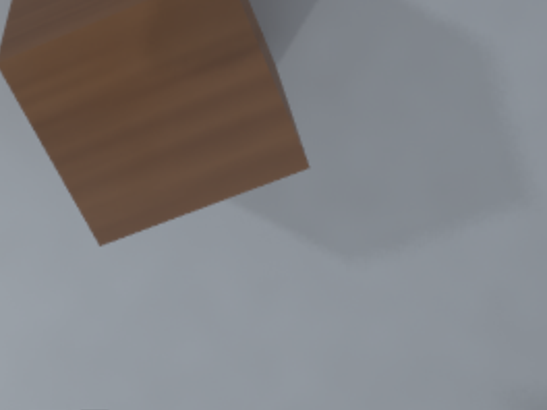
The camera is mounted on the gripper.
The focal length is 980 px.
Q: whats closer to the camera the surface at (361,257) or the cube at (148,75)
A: The cube at (148,75)
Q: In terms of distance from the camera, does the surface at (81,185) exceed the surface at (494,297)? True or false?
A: False
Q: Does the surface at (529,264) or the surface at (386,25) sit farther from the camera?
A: The surface at (529,264)
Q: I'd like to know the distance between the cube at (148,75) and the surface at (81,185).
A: 2.4 cm
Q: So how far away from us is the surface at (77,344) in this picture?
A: 23.4 cm
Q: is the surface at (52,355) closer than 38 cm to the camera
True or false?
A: True
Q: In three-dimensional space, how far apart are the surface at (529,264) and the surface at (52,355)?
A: 11.4 cm
